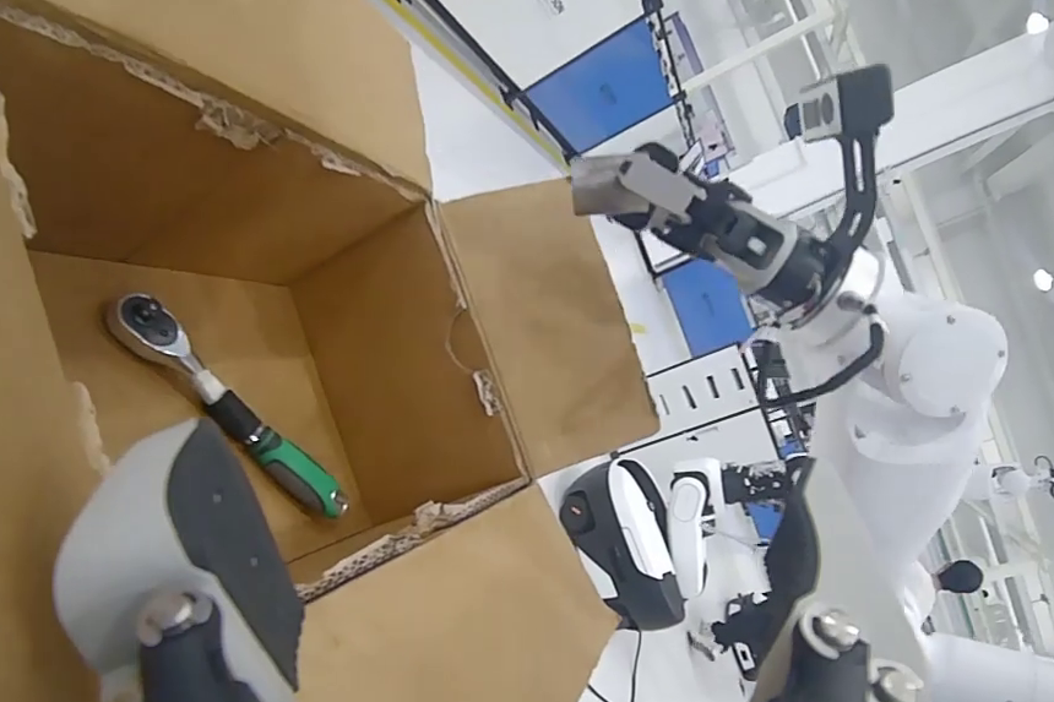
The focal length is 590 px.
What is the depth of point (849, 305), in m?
0.385
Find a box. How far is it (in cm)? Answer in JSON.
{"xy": [145, 87], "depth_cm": 23.5}
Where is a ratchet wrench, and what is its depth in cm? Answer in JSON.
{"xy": [135, 316], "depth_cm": 33.8}
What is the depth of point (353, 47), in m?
0.354
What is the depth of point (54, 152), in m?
0.251
